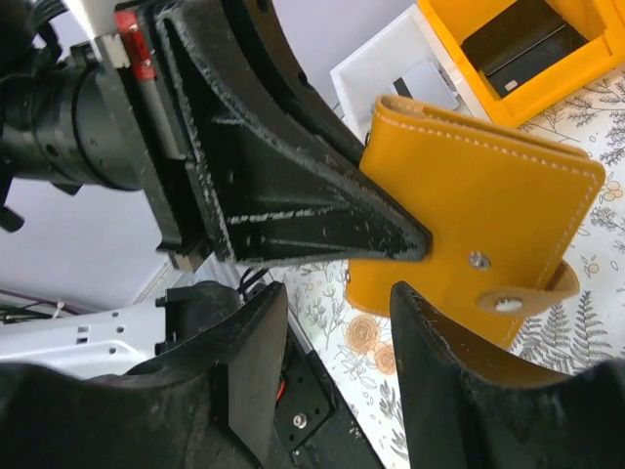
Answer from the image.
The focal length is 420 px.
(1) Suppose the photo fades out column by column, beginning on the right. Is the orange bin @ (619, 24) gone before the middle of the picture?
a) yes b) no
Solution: a)
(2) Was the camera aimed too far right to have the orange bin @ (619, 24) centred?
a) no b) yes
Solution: a)
